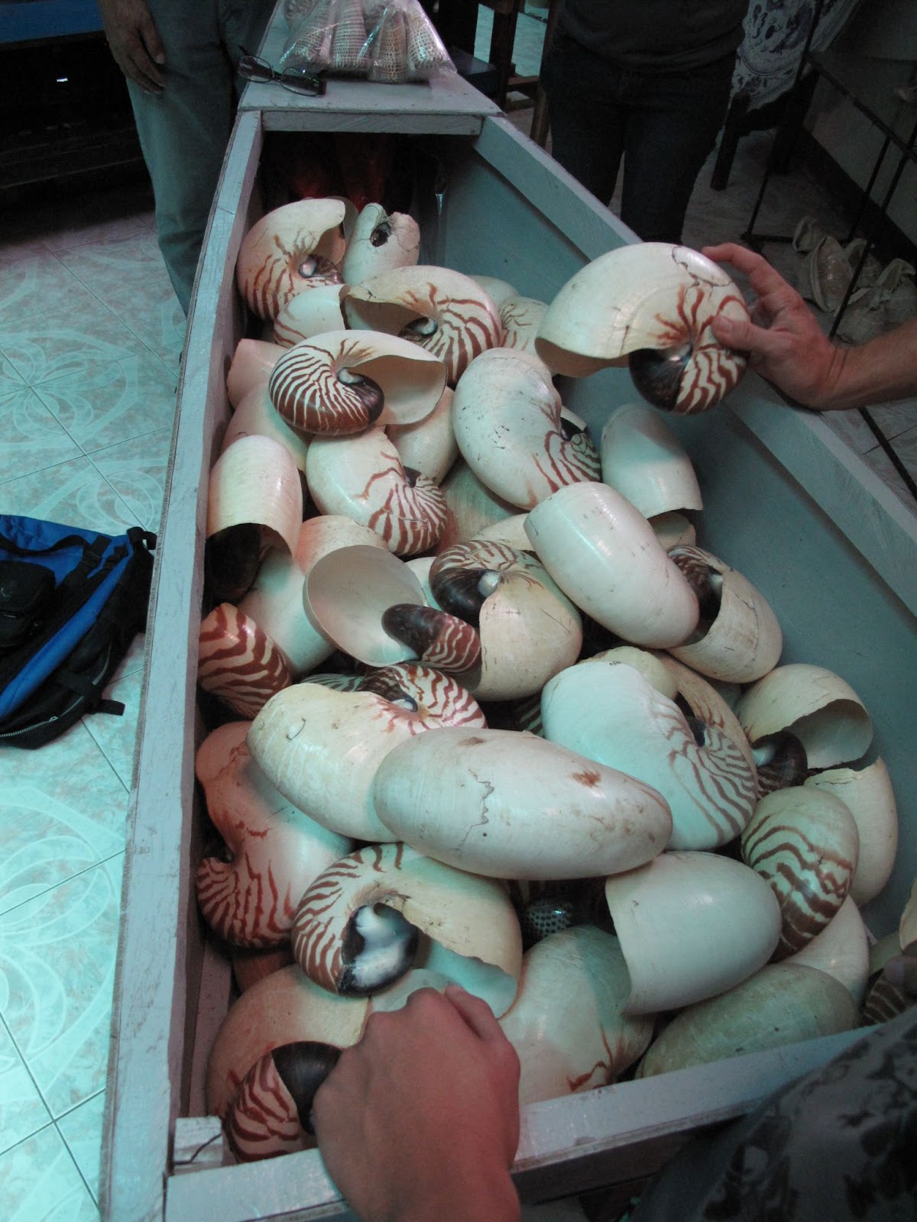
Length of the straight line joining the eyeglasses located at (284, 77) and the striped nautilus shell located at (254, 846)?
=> The distance is about 97.2 centimeters.
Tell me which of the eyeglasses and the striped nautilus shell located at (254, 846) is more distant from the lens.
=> Probably the eyeglasses.
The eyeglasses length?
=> 10.9 centimeters.
